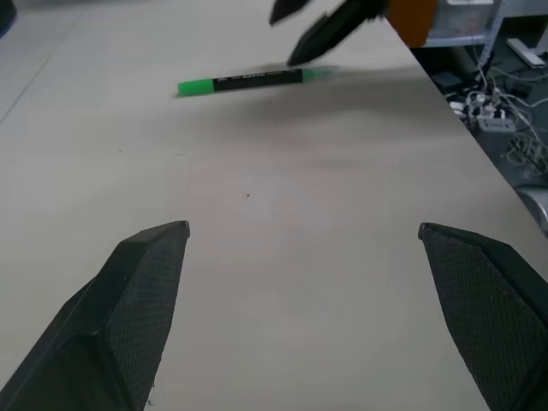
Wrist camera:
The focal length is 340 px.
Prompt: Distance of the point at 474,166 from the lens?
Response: around 9.3 inches

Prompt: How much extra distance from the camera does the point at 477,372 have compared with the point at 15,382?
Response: around 0.9 inches

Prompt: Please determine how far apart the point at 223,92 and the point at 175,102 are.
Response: around 1.8 inches

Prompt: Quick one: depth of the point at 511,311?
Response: around 2.5 inches

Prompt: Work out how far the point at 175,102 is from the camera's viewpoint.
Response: around 12.0 inches

